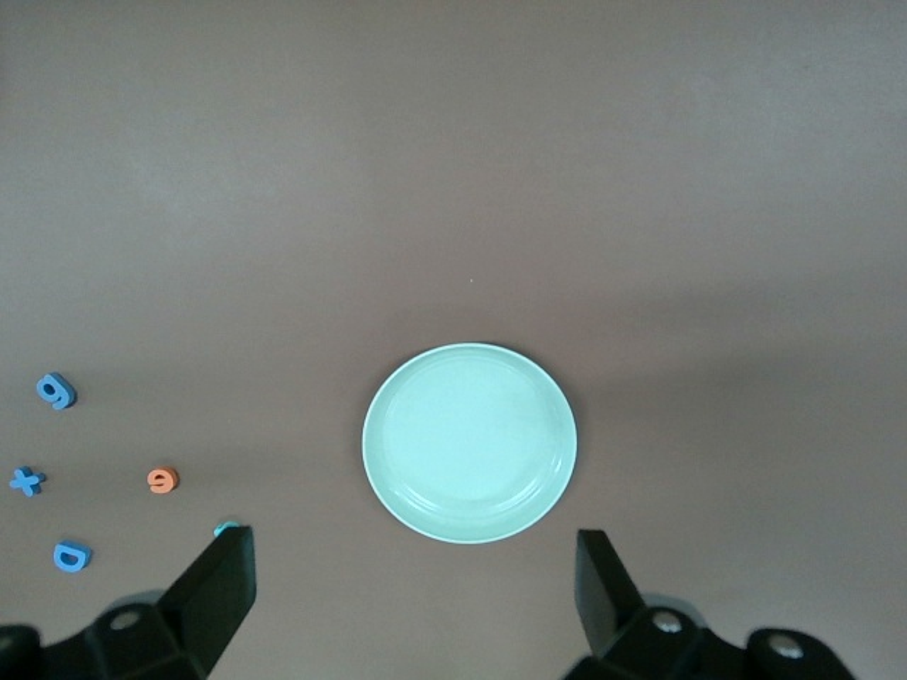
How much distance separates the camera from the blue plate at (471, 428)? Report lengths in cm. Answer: Approximately 52.5 cm.
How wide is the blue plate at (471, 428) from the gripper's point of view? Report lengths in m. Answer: Just about 0.197 m.
